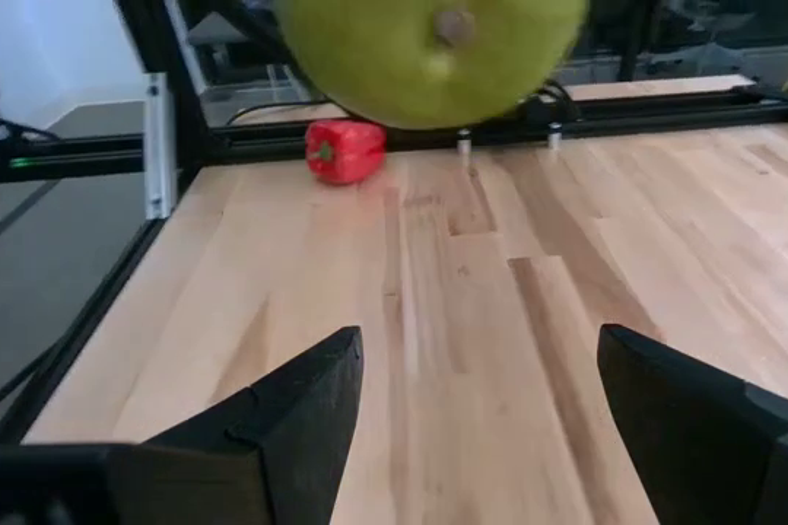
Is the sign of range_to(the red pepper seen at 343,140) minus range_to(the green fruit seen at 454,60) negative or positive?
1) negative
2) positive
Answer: 2
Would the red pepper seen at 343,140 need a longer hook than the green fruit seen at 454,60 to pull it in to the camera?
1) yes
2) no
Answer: 1
